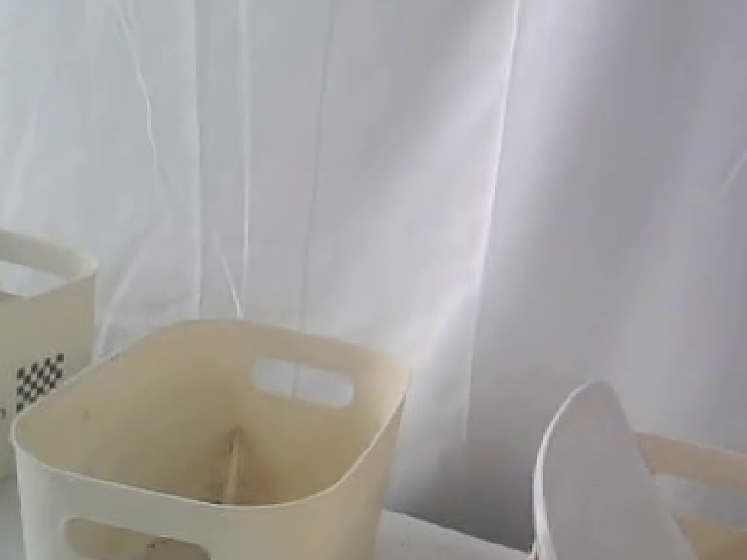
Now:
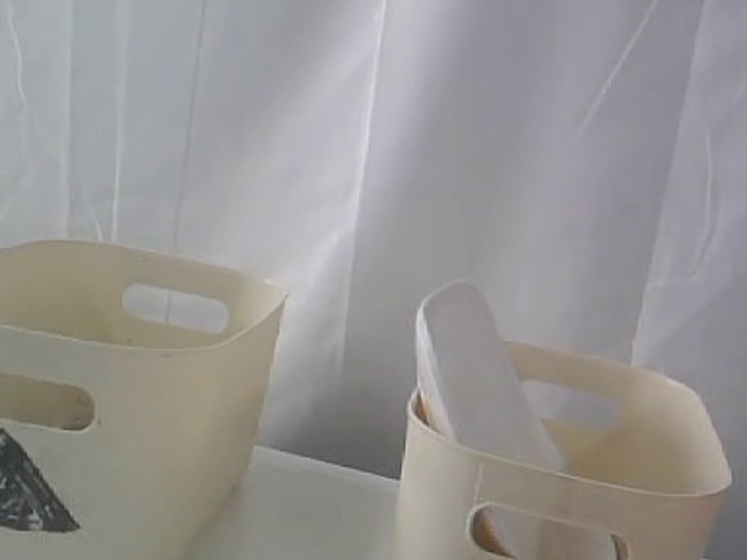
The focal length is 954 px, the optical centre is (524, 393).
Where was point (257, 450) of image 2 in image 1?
[383, 519]
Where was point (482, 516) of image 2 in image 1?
out of view
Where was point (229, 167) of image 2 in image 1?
[353, 221]
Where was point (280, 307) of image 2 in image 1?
[403, 398]
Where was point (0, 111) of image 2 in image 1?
[131, 162]
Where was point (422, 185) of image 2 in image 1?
[549, 246]
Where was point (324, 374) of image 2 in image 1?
[451, 431]
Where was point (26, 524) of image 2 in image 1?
out of view
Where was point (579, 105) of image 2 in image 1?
[723, 164]
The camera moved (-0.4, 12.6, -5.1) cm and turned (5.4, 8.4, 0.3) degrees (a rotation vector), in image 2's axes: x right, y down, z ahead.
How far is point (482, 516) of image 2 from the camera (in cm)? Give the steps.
Same point in image 1: out of view, so can't triangulate
Depth ≈ 47.3 cm
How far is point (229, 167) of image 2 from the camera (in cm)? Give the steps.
Same point in image 1: (353, 221)
Lens distortion: small
With the camera's turn undone = (353, 221) rotated by (-5.4, -8.4, -0.3) degrees = (206, 309)
Parallax in y = 309 - 167 = 142 px
Pixels from centre = 309 - 393 = -84 px
Depth = (focal length * move down - pixels from centre * move ahead) / parallax = (954 * 12.6 - (-84) * (-5.1)) / 142 = (12020.4 - 428.4) / 142 = 11592 / 142 = 81.6 cm
